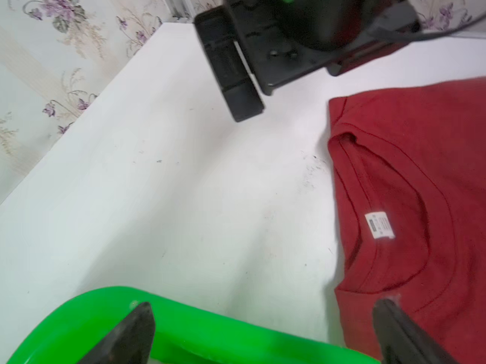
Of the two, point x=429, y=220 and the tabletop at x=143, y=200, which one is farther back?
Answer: the tabletop at x=143, y=200
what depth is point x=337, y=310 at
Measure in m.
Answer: around 0.221 metres
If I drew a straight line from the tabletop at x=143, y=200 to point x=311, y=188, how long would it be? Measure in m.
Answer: around 0.209 metres
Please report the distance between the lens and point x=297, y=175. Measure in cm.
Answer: around 28.8 centimetres
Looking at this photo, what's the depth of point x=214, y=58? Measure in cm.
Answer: around 15.9 centimetres
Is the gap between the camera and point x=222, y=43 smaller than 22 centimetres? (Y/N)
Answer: Y
